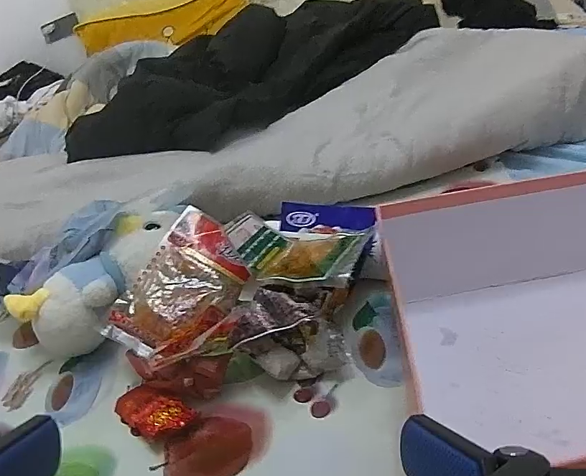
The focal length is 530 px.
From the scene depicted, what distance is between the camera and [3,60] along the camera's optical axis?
2.025 metres

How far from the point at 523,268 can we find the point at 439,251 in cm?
9.7

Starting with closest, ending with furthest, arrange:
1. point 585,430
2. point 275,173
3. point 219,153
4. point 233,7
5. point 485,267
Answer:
point 585,430 < point 485,267 < point 275,173 < point 219,153 < point 233,7

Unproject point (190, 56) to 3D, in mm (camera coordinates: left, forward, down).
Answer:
(193, 994, -361)

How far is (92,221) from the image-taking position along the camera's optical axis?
1.985 ft

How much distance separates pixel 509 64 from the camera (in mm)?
797

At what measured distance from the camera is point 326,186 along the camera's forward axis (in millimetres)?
714

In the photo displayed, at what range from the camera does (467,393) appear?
0.424m

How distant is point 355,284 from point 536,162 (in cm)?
35.4

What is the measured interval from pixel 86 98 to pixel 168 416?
4.177 ft

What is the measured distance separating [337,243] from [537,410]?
0.246m

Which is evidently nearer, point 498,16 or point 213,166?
point 213,166

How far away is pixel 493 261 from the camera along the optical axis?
51.4 cm

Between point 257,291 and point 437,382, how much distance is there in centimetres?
19.0

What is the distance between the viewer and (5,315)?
2.304 feet

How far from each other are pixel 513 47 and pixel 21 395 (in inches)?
37.48

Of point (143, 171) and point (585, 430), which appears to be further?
point (143, 171)

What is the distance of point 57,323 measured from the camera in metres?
0.531

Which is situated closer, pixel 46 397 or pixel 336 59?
pixel 46 397

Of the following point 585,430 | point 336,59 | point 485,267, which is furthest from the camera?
point 336,59

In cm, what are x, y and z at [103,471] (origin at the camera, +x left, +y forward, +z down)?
(16.9, 42.8, 21.1)

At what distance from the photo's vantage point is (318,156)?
738 mm

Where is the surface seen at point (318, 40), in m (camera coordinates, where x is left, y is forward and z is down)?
(-0.053, 0.944, -0.367)
